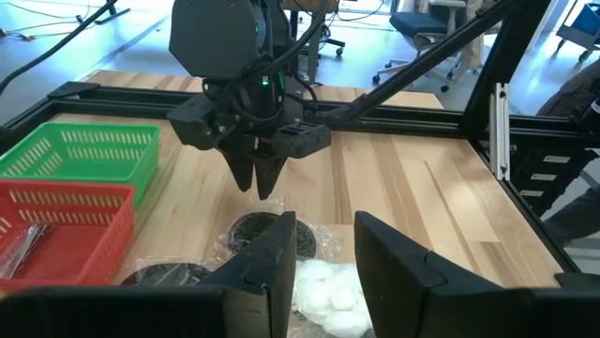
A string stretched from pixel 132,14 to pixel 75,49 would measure 4.2 ft.
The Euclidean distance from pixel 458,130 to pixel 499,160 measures 0.3 ft.
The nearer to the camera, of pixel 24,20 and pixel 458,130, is pixel 458,130.
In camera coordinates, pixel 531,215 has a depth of 1.3 ft.
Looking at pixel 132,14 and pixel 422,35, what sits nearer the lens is pixel 422,35.
